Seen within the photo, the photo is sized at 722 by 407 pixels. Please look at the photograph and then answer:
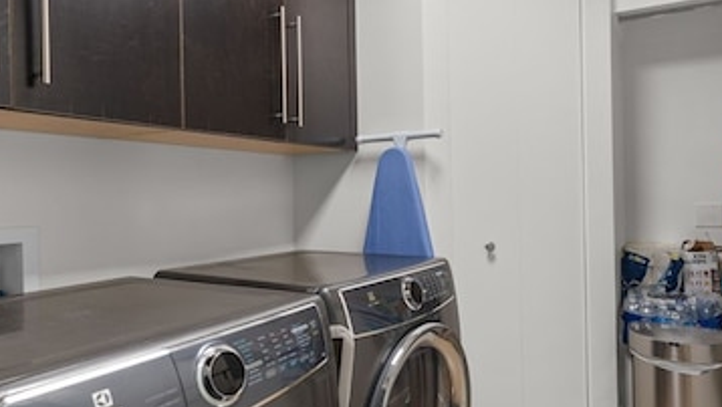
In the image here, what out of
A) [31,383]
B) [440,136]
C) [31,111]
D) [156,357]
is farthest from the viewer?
[440,136]

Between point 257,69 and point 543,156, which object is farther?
point 543,156

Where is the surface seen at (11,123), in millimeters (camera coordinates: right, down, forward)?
(-760, -174, 1235)

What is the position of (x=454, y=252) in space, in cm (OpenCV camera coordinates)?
(36, 19, 207)

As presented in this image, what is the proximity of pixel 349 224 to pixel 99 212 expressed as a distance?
2.98 ft

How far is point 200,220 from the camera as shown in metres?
1.83

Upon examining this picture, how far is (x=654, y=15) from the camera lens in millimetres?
2482

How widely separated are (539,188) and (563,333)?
60 centimetres

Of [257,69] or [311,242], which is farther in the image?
[311,242]

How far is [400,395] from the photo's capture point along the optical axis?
4.66 ft

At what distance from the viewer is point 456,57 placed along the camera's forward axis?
2083 millimetres

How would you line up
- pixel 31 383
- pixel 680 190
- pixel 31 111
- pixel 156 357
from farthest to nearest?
pixel 680 190 → pixel 31 111 → pixel 156 357 → pixel 31 383

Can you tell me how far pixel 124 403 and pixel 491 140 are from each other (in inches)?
66.8

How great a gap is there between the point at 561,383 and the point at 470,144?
1.05 metres

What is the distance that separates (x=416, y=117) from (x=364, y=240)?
0.51 metres

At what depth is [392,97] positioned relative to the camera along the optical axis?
2.09 m

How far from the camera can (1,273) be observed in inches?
53.3

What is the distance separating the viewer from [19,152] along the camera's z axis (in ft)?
4.48

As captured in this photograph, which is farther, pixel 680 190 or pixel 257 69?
pixel 680 190

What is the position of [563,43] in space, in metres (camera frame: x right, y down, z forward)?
(0.83, -0.65, 2.19)

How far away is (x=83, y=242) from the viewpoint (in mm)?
1494

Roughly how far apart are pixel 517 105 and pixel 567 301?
82 cm

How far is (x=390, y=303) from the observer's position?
54.7 inches
